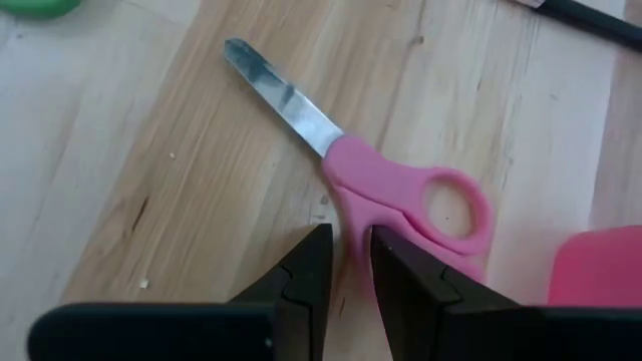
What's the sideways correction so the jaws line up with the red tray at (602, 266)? About 7.4 cm right, I think.
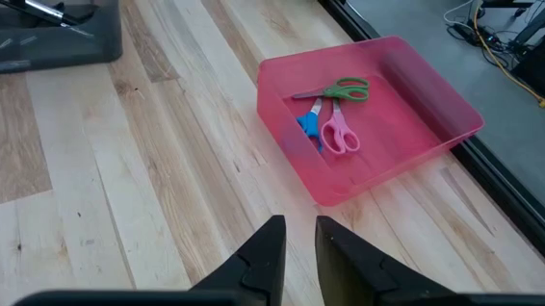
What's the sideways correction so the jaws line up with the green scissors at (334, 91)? About 8.0 cm right, I think.
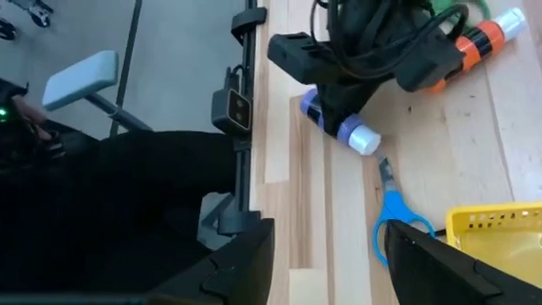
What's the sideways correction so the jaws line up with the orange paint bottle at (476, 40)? About 15.7 cm right, I think.
